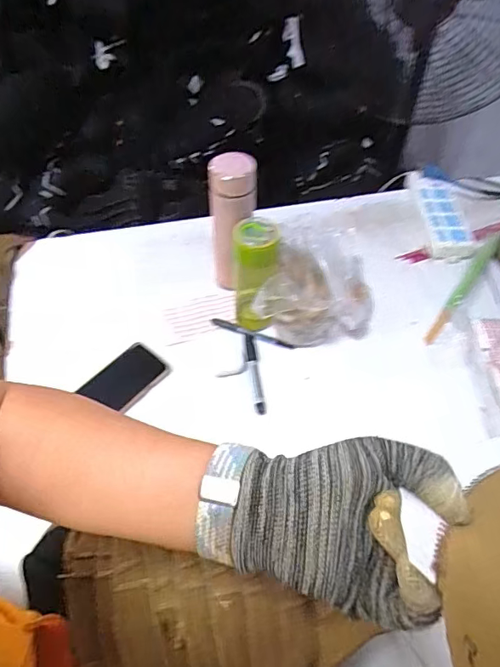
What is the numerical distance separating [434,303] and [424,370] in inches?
5.85

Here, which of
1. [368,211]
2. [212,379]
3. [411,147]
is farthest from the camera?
[411,147]

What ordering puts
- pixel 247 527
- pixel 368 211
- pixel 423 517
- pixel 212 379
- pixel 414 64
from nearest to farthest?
pixel 423 517 → pixel 247 527 → pixel 212 379 → pixel 368 211 → pixel 414 64

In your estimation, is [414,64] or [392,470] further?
[414,64]

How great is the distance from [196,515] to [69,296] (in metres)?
0.671

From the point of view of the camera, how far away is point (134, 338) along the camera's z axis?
77.7 cm

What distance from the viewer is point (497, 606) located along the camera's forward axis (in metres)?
0.193

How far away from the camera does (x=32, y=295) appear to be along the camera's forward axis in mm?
854

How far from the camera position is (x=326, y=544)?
247 mm

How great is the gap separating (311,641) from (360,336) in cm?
47.0

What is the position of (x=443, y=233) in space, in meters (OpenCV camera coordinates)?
(0.377, -0.195, 0.921)

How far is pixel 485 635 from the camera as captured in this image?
0.184 m

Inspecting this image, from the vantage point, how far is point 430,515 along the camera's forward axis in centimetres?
23.4

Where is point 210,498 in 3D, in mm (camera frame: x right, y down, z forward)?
(-22, 93, 268)

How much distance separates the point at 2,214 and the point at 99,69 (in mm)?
601

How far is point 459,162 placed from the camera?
1368 millimetres

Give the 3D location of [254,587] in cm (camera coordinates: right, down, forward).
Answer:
(0.4, 22.0, 41.1)

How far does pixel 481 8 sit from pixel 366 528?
1.232m

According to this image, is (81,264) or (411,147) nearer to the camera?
(81,264)

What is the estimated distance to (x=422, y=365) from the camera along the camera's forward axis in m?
0.760

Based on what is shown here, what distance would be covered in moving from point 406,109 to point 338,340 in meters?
0.920

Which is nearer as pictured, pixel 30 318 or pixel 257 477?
pixel 257 477

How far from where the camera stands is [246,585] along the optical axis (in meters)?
0.411
